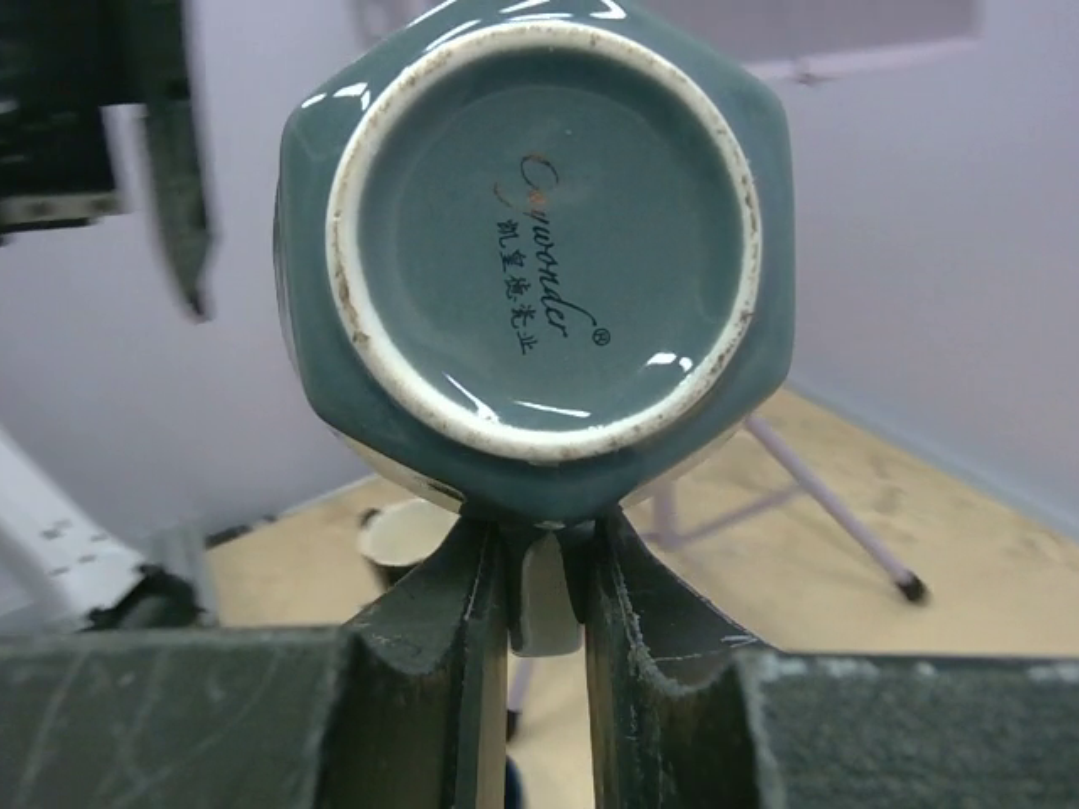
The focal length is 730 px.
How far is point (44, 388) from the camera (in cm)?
73.7
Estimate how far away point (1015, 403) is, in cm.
70.0
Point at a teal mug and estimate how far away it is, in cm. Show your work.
Position in the image: (535, 253)
Endpoints: (277, 264), (793, 264)
Apparent size = 793 − 277 = 516 px
Actual size ≈ 6.2 cm
Depth = focal length × actual size ÷ apparent size = 730 × 6.2 ÷ 516 = 8.8 cm
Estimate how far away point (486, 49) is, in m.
0.08
